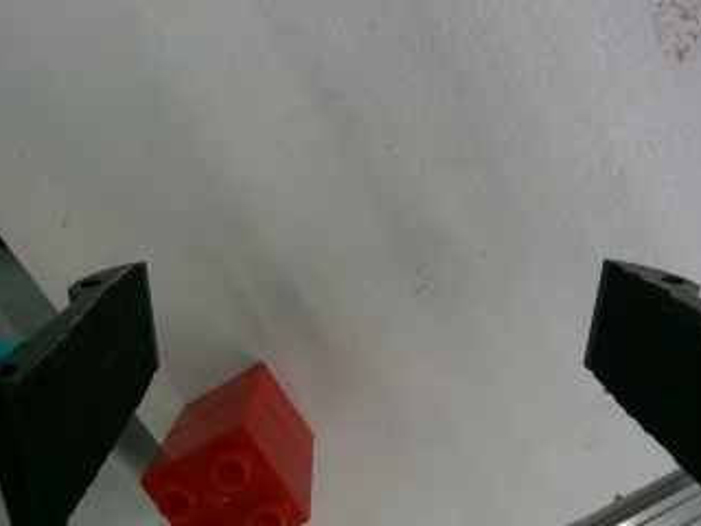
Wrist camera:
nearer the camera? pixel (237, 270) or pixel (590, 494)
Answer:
pixel (237, 270)
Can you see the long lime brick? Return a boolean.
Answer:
False
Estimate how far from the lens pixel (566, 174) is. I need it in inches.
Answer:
5.9
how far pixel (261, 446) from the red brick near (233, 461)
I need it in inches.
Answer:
0.3
